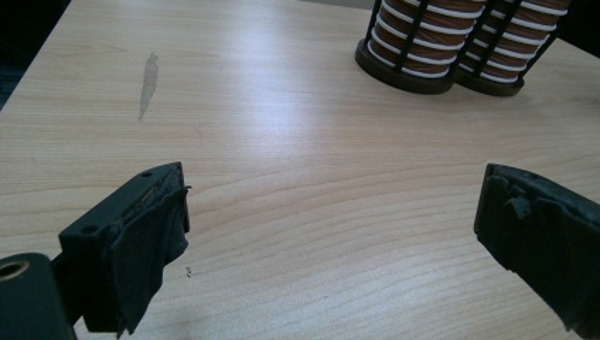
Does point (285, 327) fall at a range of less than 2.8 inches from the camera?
no

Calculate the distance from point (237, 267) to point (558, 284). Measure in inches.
around 4 inches

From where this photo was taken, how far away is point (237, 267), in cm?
around 13 centimeters

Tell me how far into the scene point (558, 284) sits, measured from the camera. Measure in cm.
around 7 centimeters

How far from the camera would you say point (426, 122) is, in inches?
around 10 inches

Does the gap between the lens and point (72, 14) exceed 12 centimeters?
yes

